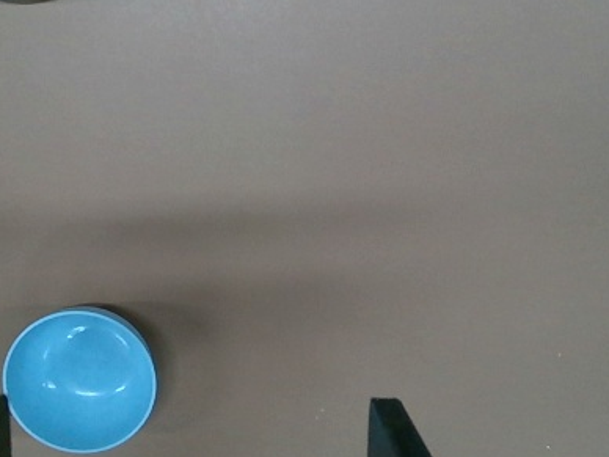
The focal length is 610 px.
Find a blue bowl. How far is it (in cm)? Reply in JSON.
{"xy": [80, 380], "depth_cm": 58.7}
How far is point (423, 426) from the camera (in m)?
0.61
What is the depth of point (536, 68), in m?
0.54
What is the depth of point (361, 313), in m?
0.58
